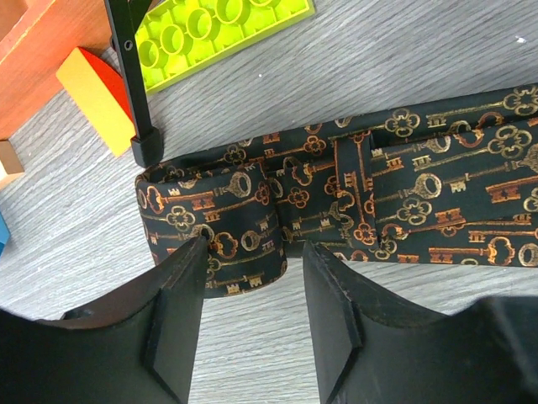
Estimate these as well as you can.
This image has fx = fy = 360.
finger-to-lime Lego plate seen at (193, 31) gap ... 10.1 cm
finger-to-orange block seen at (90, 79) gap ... 12.4 cm
